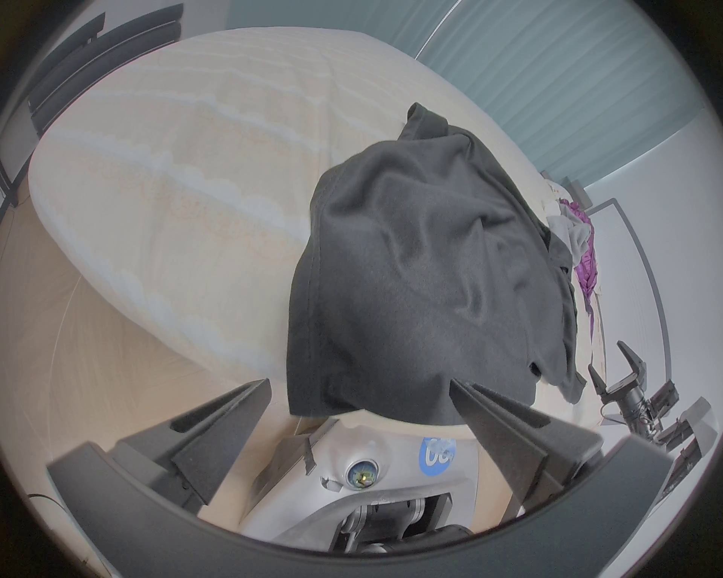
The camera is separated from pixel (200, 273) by 3in.
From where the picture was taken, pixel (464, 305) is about 5in away.
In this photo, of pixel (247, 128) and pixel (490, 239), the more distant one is pixel (490, 239).
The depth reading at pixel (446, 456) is 11in.
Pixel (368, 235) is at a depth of 4in.
